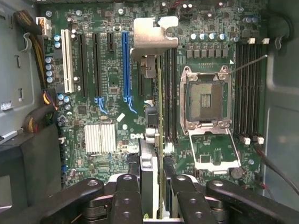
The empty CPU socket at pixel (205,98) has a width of 7.7 centimetres.
